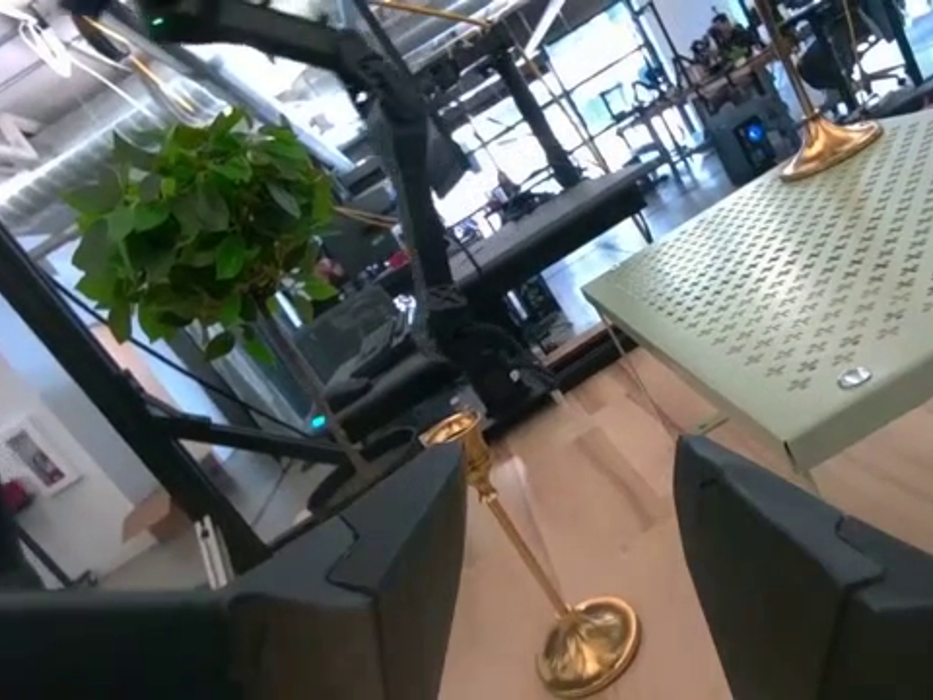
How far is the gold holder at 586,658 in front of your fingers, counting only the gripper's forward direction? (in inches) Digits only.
6.8

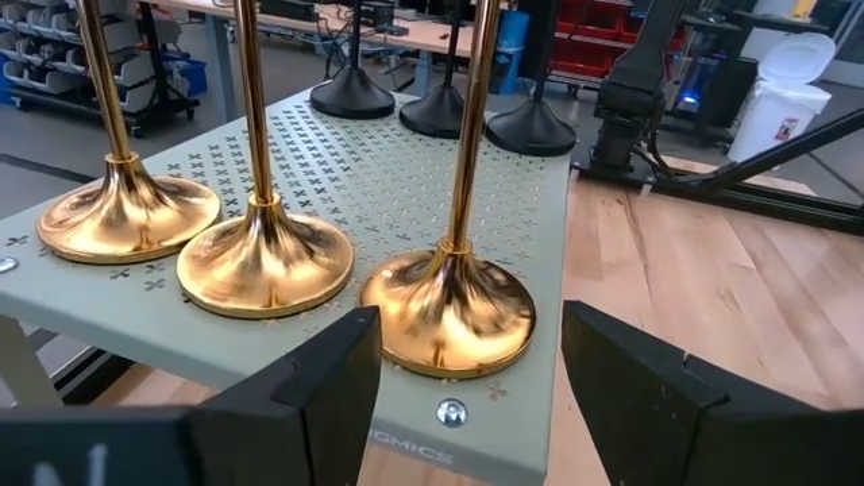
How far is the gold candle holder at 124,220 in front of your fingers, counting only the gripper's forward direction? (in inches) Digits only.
2.6

